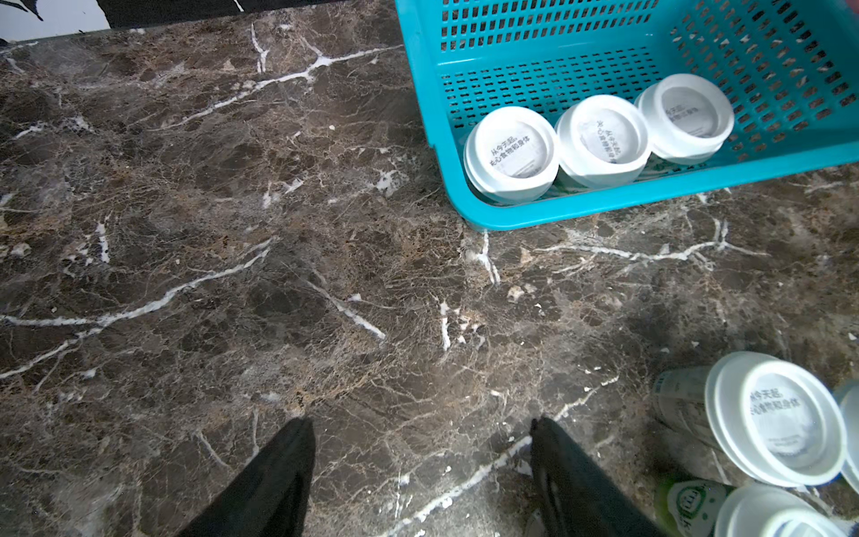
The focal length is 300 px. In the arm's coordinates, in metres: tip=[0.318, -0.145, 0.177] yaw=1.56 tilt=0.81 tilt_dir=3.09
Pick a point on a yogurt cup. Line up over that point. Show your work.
Yogurt cup: pixel (511, 144)
Going straight down, the gripper lands at: (414, 395)
Gap right in the picture: about 0.072 m
Gap up in the picture: about 0.171 m
Picture right, in the arm's axes = (cos(yaw), sin(yaw)) = (cos(1.56), sin(1.56)) = (0.011, 1.000)
Picture up, in the arm's axes = (-sin(yaw), cos(yaw)) = (-1.000, 0.011)
Move = gap right * picture right + gap up * picture up = 0.072 * (0.011, 1.000) + 0.171 * (-1.000, 0.011) = (-0.170, 0.074) m
New position = tip + move = (0.318, -0.145) + (-0.170, 0.074) = (0.148, -0.071) m
Distance to move = sqrt((-0.170)^2 + 0.074^2) = 0.185 m
Already lined up (within 0.02 m)? 0.185 >= 0.02, so no
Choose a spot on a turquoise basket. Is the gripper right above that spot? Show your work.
Turquoise basket: pixel (538, 54)
Going straight down, the gripper lands at: (414, 395)
Gap right in the picture: about 0.142 m
Gap up in the picture: about 0.343 m
Picture right, in the arm's axes = (cos(yaw), sin(yaw)) = (cos(1.56), sin(1.56)) = (0.011, 1.000)
Picture up, in the arm's axes = (-sin(yaw), cos(yaw)) = (-1.000, 0.011)
Move = gap right * picture right + gap up * picture up = 0.142 * (0.011, 1.000) + 0.343 * (-1.000, 0.011) = (-0.341, 0.146) m
New position = tip + move = (0.318, -0.145) + (-0.341, 0.146) = (-0.023, 0.001) m
Distance to move = sqrt((-0.341)^2 + 0.146^2) = 0.371 m
Lined up (within 0.02 m)? 0.371 >= 0.02, so no
